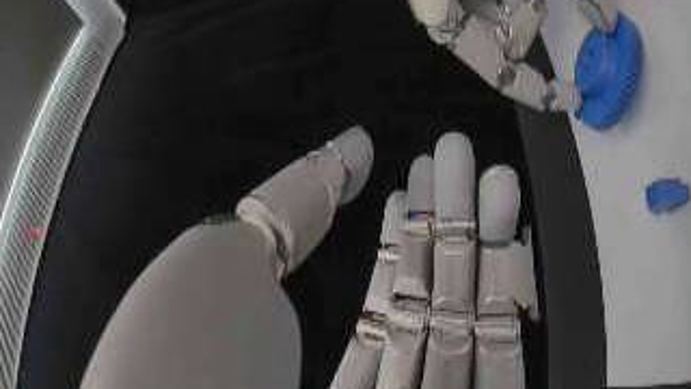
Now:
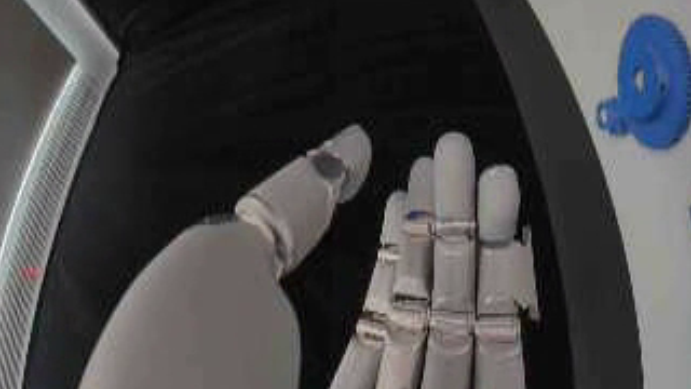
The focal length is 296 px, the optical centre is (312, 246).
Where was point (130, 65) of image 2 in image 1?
[137, 29]
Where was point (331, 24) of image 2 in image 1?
[340, 2]
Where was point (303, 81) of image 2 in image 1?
[310, 56]
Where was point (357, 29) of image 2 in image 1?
[366, 9]
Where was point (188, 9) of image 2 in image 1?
out of view
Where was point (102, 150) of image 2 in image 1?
[107, 112]
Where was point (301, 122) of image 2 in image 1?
[306, 96]
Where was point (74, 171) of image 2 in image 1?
[78, 132]
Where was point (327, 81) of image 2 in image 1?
[333, 58]
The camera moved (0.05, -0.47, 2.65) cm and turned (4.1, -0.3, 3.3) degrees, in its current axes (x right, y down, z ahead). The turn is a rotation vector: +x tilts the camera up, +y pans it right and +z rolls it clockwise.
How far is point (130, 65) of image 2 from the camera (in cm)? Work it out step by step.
Same point in image 1: (137, 29)
Lens distortion: too large to triangulate
Estimated depth: about 129.7 cm
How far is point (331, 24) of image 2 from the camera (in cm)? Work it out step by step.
Same point in image 1: (340, 2)
Lens distortion: too large to triangulate
Estimated depth: about 84.0 cm
